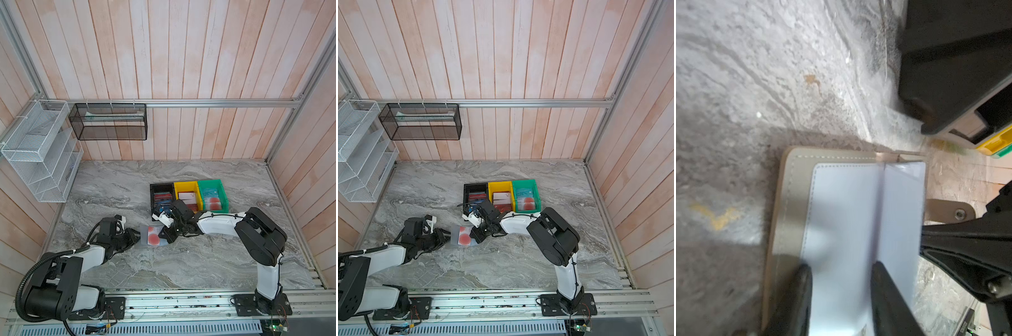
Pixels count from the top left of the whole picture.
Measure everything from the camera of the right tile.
Work out where to send the fingers, relative to themselves, to reach the black plastic bin located at (970, 41). (Unit: mm)
Answer:
right 74 millimeters, up 87 millimeters and forward 68 millimeters
